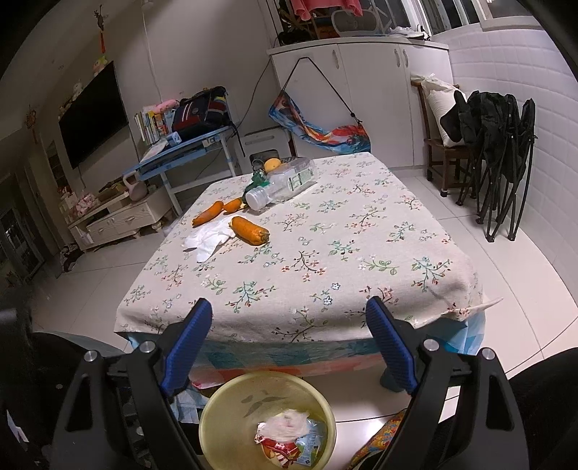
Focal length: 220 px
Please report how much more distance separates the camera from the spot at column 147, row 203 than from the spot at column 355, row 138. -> About 23.8 cm.
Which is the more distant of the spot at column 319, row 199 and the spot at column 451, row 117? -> My answer is the spot at column 451, row 117.
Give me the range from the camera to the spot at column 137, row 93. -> 122.7 cm or so.
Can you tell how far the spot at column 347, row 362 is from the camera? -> 32.1 cm.
